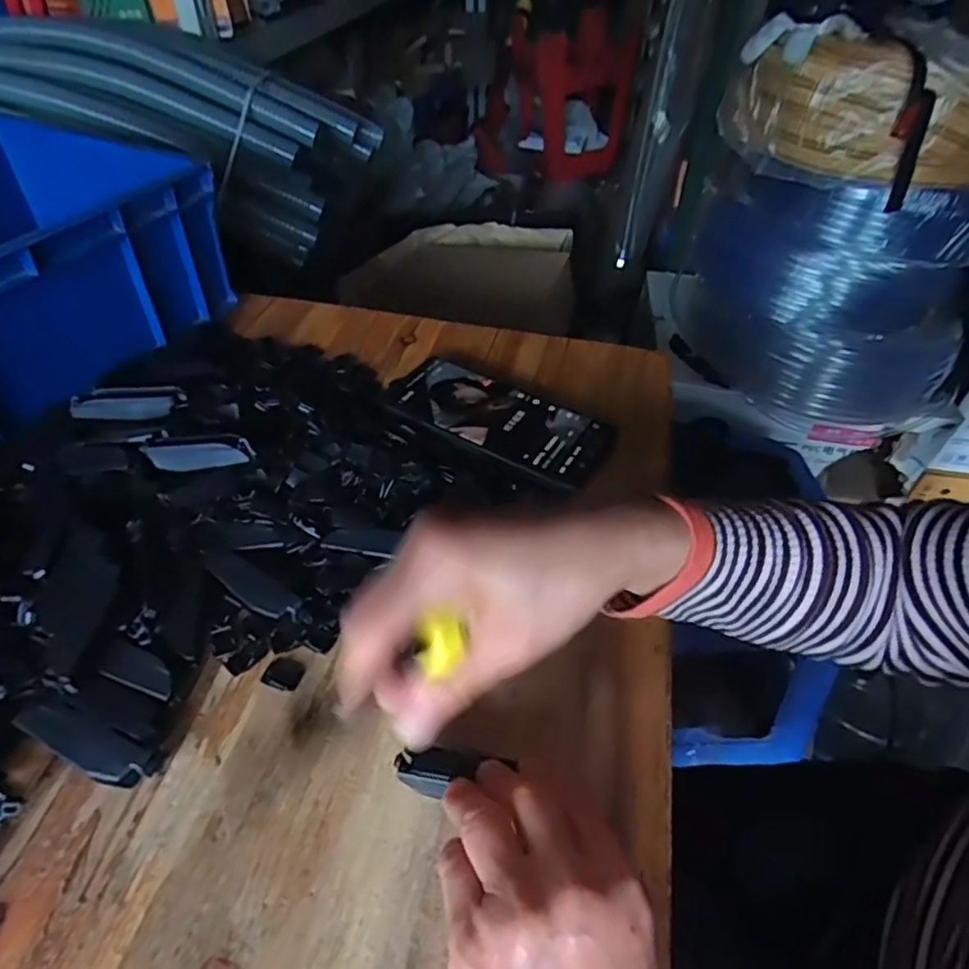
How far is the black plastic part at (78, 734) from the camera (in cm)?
29.6
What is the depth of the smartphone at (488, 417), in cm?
46.9
